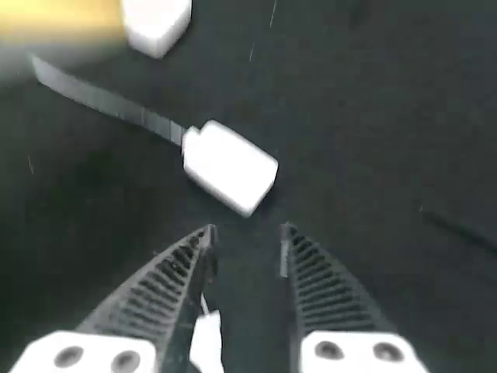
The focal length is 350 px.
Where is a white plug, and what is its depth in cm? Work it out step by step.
Location: (227, 165)
Edge pixels: (183, 136), (267, 192)
Size in the image = √((267 - 183)² + (192 - 136)²) = 101 px
True size ≈ 5.7 cm
Distance from the camera = focal length · true size / size in the image = 350 · 5.7 / 101 = 19.8 cm
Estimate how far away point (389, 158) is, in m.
0.23
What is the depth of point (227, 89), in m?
0.23
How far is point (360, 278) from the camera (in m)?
0.21
